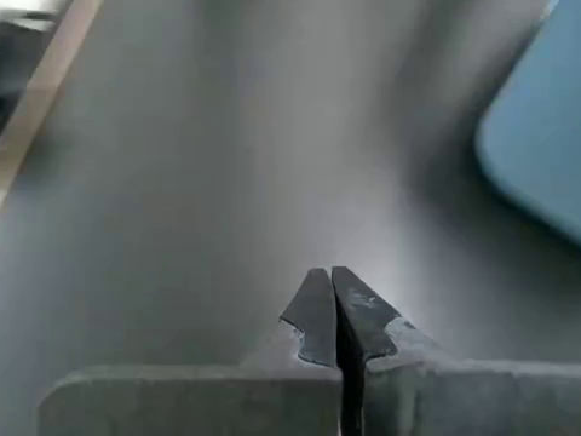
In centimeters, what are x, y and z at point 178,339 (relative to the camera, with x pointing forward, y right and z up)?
(20.4, -5.9, -6.4)

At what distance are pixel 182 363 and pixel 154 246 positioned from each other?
2.61 inches

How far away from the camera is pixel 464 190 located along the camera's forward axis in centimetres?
25.6

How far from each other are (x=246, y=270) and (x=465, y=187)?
15.2 centimetres

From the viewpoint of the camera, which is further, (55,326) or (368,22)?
(368,22)

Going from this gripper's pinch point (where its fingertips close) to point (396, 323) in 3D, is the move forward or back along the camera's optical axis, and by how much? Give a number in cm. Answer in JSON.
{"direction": "back", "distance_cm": 3.7}

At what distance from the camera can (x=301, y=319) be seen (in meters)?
0.073

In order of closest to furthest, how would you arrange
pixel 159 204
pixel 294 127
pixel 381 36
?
pixel 159 204
pixel 294 127
pixel 381 36

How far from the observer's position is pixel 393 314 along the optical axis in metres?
0.077

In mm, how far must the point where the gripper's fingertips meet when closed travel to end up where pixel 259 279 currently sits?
115

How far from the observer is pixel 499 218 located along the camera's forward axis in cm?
25.1

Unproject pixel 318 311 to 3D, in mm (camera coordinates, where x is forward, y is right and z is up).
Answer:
(77, 6, -18)

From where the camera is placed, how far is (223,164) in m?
0.246

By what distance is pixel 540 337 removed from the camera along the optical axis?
224 mm

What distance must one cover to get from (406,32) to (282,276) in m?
0.220

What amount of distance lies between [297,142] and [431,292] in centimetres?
12.4

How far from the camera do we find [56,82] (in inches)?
10.19

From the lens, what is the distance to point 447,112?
0.281 m

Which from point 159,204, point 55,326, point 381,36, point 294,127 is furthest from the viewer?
point 381,36

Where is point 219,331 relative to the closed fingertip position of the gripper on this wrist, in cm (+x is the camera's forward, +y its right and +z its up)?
(9.8, -4.6, -4.1)

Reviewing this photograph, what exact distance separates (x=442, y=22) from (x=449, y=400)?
13.53 inches

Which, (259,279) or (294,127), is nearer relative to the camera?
(259,279)

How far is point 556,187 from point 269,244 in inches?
6.14

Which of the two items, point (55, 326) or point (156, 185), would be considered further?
point (156, 185)

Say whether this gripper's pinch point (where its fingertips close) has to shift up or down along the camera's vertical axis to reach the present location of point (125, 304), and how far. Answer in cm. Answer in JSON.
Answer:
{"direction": "down", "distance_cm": 2.7}

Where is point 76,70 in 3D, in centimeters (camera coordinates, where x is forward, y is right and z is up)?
(26.4, -14.7, 10.1)

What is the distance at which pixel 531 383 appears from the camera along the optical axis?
0.113ft
